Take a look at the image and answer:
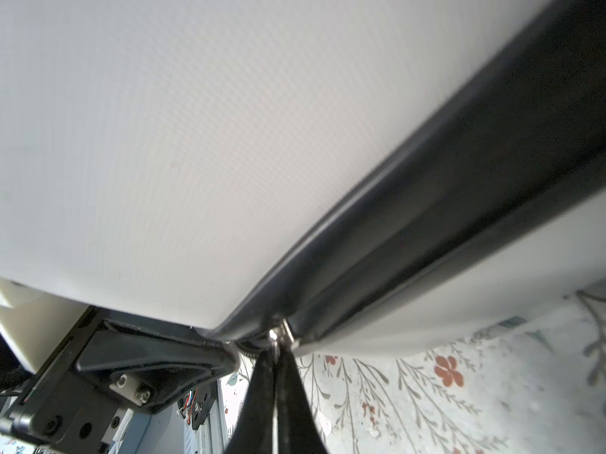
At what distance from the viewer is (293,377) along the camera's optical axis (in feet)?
0.262

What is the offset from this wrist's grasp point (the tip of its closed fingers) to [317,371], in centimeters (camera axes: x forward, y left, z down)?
(11.9, -2.2, 6.2)

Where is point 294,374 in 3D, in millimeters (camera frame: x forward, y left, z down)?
(81, 3, 43)

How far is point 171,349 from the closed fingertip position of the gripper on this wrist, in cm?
7.3

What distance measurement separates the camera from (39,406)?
11.1 cm

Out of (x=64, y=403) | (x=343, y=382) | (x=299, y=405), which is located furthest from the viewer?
(x=343, y=382)

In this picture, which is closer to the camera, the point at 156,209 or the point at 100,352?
the point at 156,209

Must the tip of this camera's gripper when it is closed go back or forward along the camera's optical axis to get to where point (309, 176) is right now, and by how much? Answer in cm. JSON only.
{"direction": "back", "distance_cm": 4.4}

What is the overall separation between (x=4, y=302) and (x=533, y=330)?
228 mm

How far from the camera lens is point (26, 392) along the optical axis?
119mm

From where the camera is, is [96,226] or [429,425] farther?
[429,425]

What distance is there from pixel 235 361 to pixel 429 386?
0.106 metres

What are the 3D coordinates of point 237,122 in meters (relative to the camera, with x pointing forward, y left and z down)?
(0.043, 0.012, -0.017)

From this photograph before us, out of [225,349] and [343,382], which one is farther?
[343,382]

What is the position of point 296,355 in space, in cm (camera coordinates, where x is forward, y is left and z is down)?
(9.5, 0.3, 4.4)

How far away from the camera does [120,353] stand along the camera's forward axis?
0.424 feet

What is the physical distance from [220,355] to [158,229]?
106 mm

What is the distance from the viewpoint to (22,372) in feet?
0.436

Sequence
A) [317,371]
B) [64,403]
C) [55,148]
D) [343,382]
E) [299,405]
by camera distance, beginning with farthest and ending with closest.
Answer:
[317,371], [343,382], [64,403], [299,405], [55,148]

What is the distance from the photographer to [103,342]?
0.132 meters

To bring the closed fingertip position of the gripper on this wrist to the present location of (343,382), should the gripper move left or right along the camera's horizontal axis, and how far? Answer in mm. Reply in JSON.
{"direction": "right", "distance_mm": 39}

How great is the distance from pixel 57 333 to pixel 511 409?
0.760 ft

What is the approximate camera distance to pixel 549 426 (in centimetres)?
11.1

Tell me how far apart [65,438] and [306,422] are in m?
0.151

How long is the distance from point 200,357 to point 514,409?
144 millimetres

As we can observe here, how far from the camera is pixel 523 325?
0.125 m

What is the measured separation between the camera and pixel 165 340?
0.137 meters
